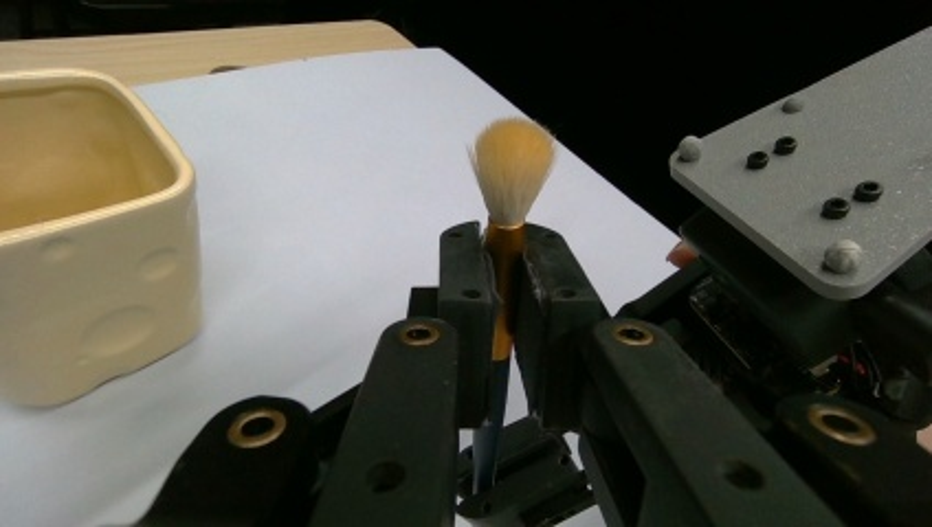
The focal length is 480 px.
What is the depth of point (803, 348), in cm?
10.5
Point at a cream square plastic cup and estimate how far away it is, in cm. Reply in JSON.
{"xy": [95, 321], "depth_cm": 17.9}
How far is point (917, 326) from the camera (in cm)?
9.1
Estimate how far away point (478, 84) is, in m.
0.55
